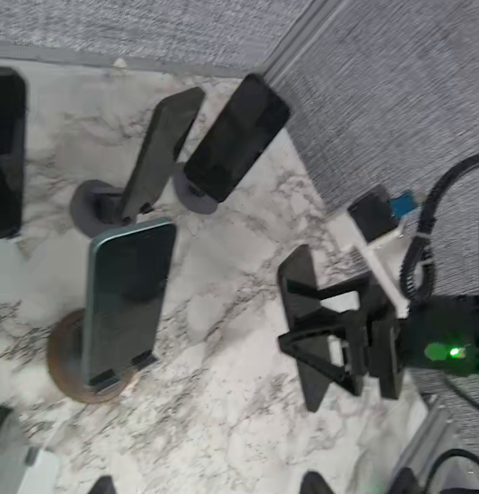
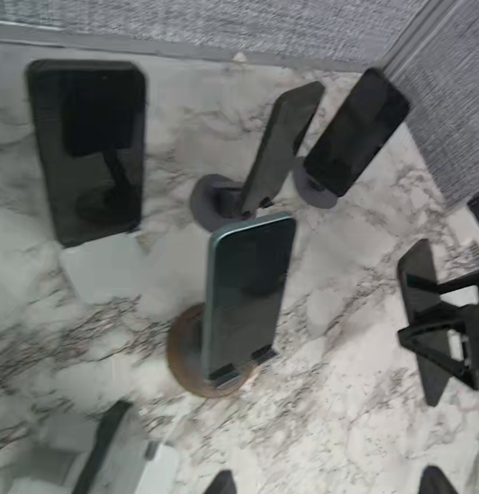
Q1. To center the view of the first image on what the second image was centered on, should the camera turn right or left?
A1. Left

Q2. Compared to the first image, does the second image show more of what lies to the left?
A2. Yes

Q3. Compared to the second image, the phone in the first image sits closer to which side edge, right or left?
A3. Left

